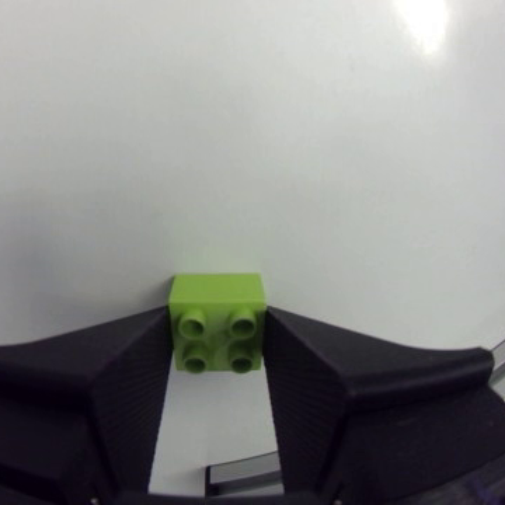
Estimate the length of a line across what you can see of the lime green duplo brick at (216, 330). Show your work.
Actual size ~ 3.5 cm
Edge pixels: (216, 274), (216, 371)
Apparent size = 371 - 274 = 97 px
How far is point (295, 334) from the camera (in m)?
0.071
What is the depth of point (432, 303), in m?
0.121
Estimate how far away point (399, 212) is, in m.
0.107
